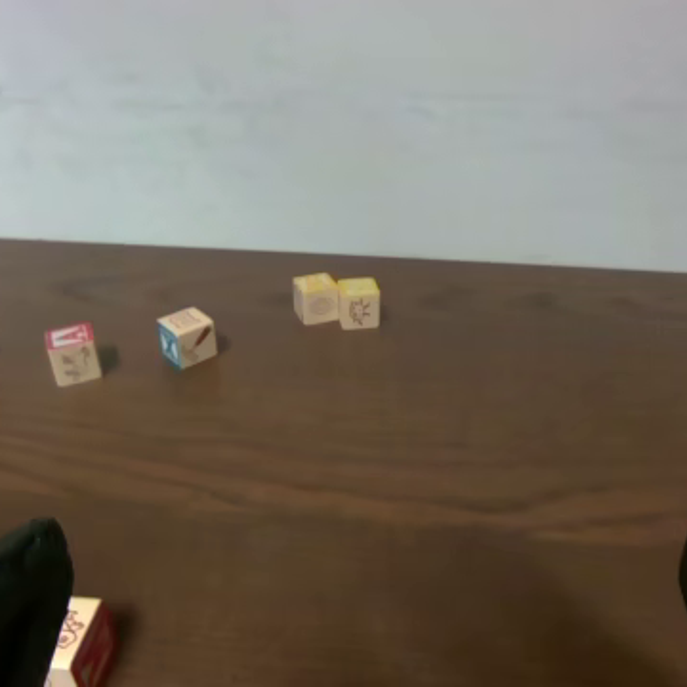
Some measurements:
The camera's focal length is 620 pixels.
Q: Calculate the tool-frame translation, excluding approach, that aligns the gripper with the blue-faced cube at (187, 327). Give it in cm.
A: left by 12.2 cm, down by 9.7 cm
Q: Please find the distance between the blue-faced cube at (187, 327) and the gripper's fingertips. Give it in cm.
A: 35.3 cm
